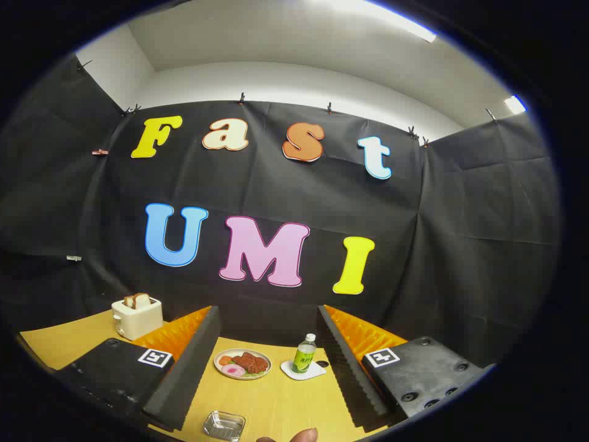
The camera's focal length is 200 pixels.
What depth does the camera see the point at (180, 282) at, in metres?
0.746 metres.
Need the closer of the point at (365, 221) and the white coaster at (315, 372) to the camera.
The white coaster at (315, 372).
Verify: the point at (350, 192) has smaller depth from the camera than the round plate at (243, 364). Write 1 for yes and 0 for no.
0
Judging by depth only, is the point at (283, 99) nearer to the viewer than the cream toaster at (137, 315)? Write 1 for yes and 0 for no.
0
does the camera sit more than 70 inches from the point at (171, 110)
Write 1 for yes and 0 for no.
0
